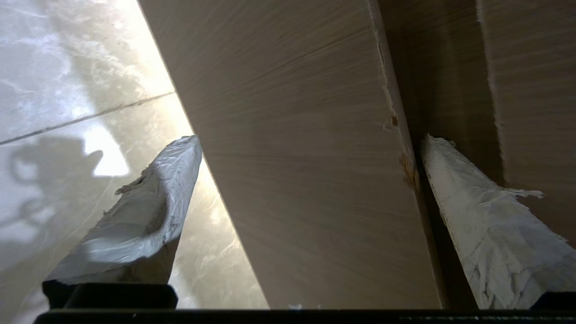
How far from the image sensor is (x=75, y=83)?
0.425 m

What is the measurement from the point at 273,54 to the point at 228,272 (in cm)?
50.0

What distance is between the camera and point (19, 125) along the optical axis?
0.391 metres

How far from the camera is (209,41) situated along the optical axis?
7.99 inches

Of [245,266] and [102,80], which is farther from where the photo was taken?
[245,266]

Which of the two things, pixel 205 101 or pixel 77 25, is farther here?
pixel 77 25

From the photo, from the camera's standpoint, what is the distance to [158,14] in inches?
10.68

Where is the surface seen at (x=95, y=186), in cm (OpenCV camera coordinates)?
(-29.8, 3.4, 44.1)

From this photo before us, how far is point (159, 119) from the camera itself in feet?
1.606

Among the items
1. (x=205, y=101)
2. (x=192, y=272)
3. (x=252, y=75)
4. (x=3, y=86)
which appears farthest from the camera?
(x=192, y=272)

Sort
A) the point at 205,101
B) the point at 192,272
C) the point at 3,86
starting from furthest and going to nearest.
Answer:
1. the point at 192,272
2. the point at 3,86
3. the point at 205,101

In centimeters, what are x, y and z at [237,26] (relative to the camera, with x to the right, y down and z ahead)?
(-3.1, -8.3, 17.2)

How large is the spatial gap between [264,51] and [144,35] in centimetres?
41.4

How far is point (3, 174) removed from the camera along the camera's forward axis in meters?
0.383

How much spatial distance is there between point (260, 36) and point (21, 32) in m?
0.435

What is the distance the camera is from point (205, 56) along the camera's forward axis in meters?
0.218

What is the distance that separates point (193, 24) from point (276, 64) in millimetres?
96

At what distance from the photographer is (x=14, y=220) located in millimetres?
390

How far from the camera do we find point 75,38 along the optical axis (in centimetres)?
42.4

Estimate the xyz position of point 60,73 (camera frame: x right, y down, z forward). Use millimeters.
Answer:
(-334, -133, 415)

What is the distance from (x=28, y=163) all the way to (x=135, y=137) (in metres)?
0.140

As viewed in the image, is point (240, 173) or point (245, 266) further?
point (245, 266)

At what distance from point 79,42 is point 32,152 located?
174mm
